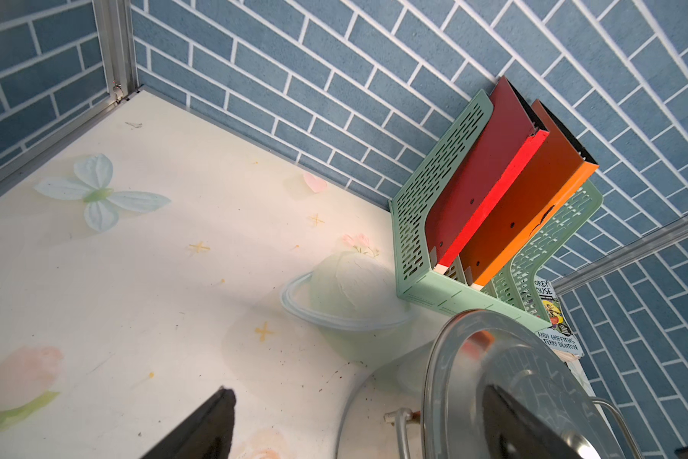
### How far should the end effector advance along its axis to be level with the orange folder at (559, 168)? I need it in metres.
~0.269 m

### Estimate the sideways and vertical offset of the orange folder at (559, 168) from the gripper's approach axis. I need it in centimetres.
25.4 cm right, 2.4 cm up

